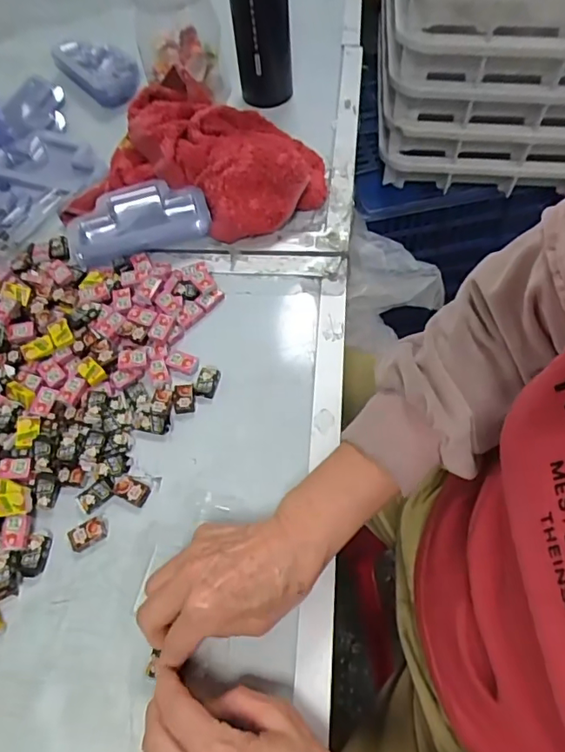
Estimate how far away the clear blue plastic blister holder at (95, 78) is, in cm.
67.5
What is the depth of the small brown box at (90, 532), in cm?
40.8
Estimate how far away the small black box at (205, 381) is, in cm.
46.6
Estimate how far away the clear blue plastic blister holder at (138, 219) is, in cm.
54.2
